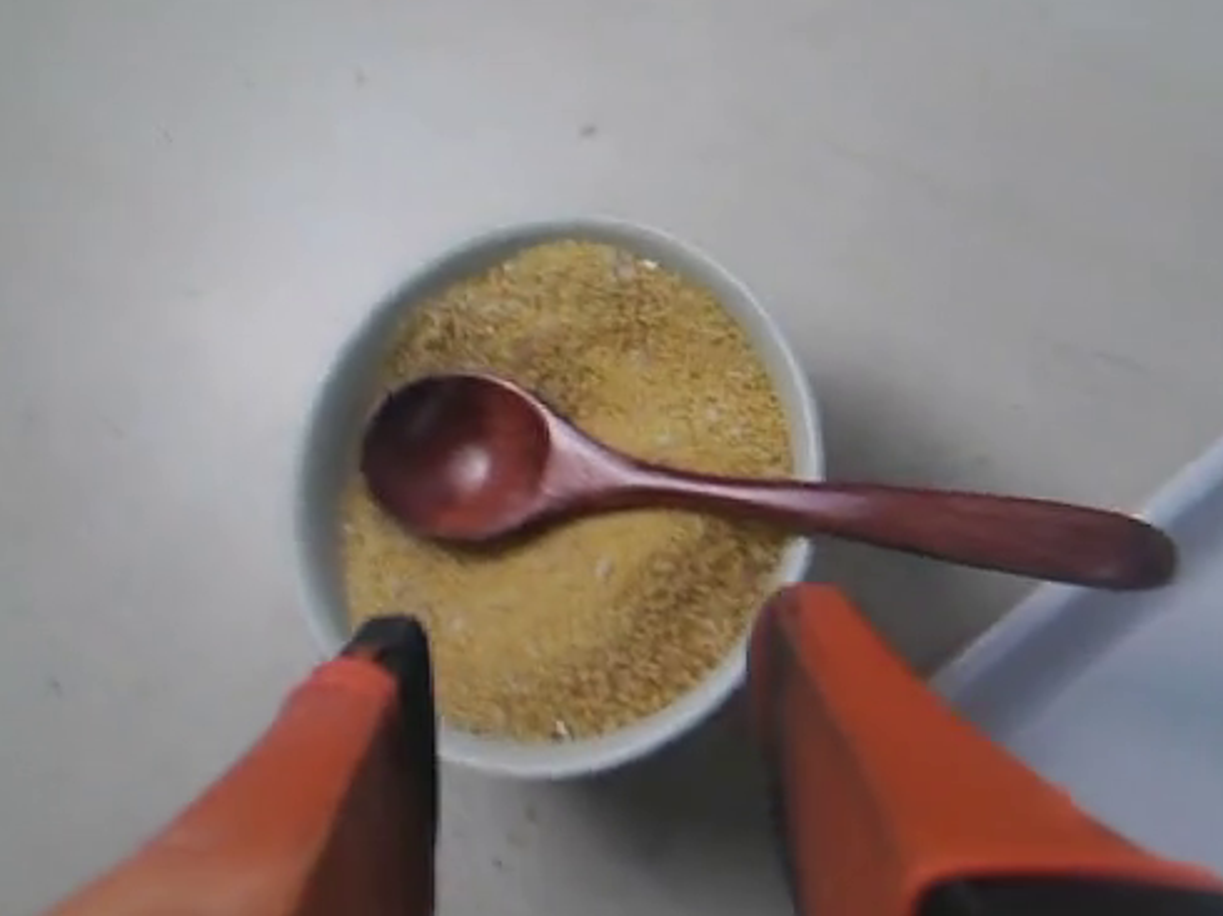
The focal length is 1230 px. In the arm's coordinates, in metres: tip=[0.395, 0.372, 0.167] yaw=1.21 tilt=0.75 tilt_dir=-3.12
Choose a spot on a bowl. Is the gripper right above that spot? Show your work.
Bowl: pixel (328, 448)
Spot straight below the gripper: (836, 765)
Offset right in the image ≈ -0.109 m
Offset up in the image ≈ 0.070 m
Image right, in the arm's axes = (cos(yaw), sin(yaw)) = (cos(1.21), sin(1.21)) = (0.353, 0.936)
Image up, in the arm's axes = (-sin(yaw), cos(yaw)) = (-0.936, 0.353)
Move = offset right × image right + offset up × image up = -0.109 × (0.353, 0.936) + 0.070 × (-0.936, 0.353) = (-0.104, -0.077) m
New position = tip + move = (0.395, 0.372) + (-0.104, -0.077) = (0.291, 0.295) m
Distance to move = √((-0.104)² + (-0.077)²) = 0.129 m
Lined up (within 0.02 m)? 0.129 ≥ 0.02, so no
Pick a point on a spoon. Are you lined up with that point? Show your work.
Spoon: pixel (792, 500)
Spot straight below the gripper: (836, 765)
Offset right in the image ≈ 0.002 m
Offset up in the image ≈ 0.049 m
Image right, in the arm's axes = (cos(yaw), sin(yaw)) = (cos(1.21), sin(1.21)) = (0.353, 0.936)
Image up, in the arm's axes = (-sin(yaw), cos(yaw)) = (-0.936, 0.353)
Move = offset right × image right + offset up × image up = 0.002 × (0.353, 0.936) + 0.049 × (-0.936, 0.353) = (-0.045, 0.019) m
New position = tip + move = (0.395, 0.372) + (-0.045, 0.019) = (0.350, 0.391) m
Distance to move = √((-0.045)² + 0.019²) = 0.049 m
Lined up (within 0.02 m)? 0.049 ≥ 0.02, so no
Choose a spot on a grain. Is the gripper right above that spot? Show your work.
Grain: pixel (645, 358)
Spot straight below the gripper: (836, 765)
Offset right in the image ≈ -0.033 m
Offset up in the image ≈ 0.088 m
Image right, in the arm's axes = (cos(yaw), sin(yaw)) = (cos(1.21), sin(1.21)) = (0.353, 0.936)
Image up, in the arm's axes = (-sin(yaw), cos(yaw)) = (-0.936, 0.353)
Move = offset right × image right + offset up × image up = -0.033 × (0.353, 0.936) + 0.088 × (-0.936, 0.353) = (-0.094, 0.000) m
New position = tip + move = (0.395, 0.372) + (-0.094, 0.000) = (0.301, 0.372) m
Distance to move = √((-0.094)² + 0.000²) = 0.094 m
Lined up (within 0.02 m)? 0.094 ≥ 0.02, so no
